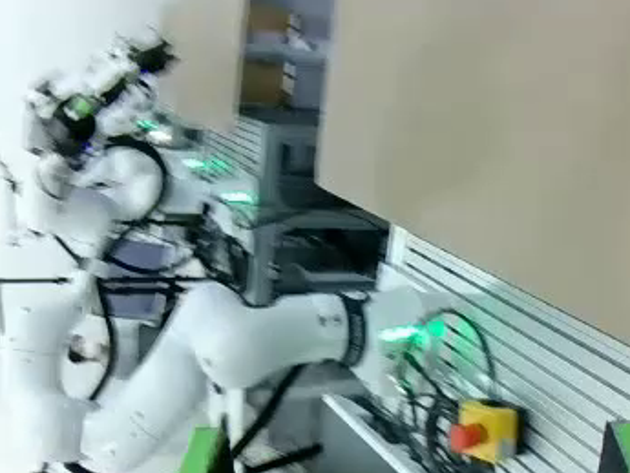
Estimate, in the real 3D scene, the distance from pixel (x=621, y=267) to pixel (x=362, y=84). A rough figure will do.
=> 61 centimetres
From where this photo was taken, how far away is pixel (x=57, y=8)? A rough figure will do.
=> 454 centimetres
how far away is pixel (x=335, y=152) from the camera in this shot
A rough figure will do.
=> 115 centimetres
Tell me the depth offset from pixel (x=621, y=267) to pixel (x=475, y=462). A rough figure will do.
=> 41 centimetres
